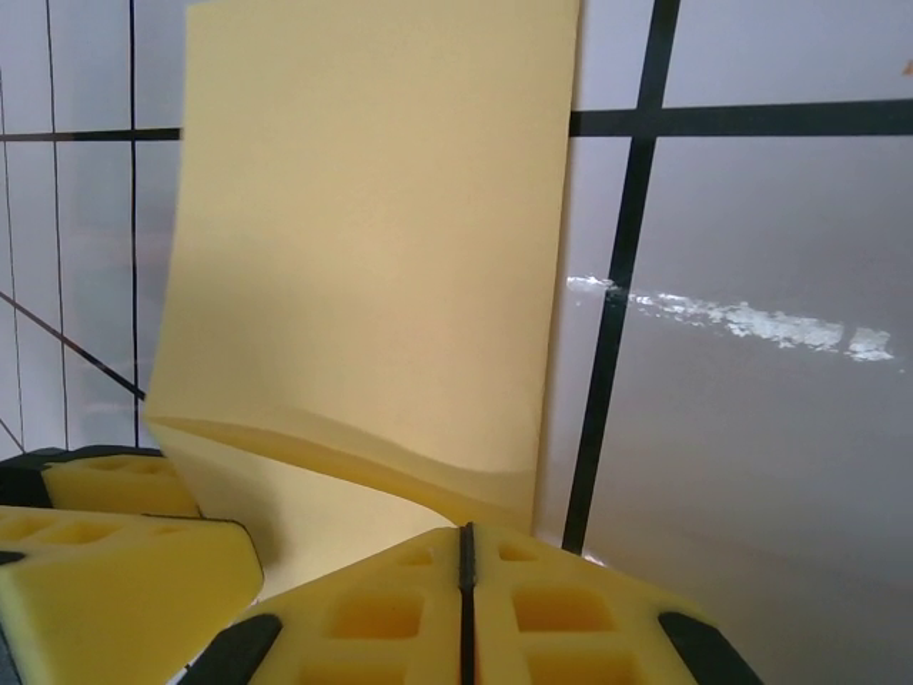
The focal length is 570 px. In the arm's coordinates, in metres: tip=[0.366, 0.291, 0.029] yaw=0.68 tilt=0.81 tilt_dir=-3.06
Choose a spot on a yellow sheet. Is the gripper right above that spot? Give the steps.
Yellow sheet: pixel (365, 256)
Going straight down, the gripper lands at: (523, 529)
Error right in the picture ~ -0.034 m
Error up in the picture ~ 0.053 m
Picture right, in the arm's axes = (cos(yaw), sin(yaw)) = (cos(0.68), sin(0.68)) = (0.778, 0.629)
Picture up, in the arm's axes = (-sin(yaw), cos(yaw)) = (-0.629, 0.778)
Move = error right * picture right + error up * picture up = -0.034 * (0.778, 0.629) + 0.053 * (-0.629, 0.778) = (-0.060, 0.020) m
Target = tip + move = (0.366, 0.291) + (-0.060, 0.020) = (0.306, 0.311) m
Length of the move = sqrt((-0.060)**2 + 0.020**2) = 0.063 m
Lined up (within 0.02 m)? 0.063 >= 0.02, so no
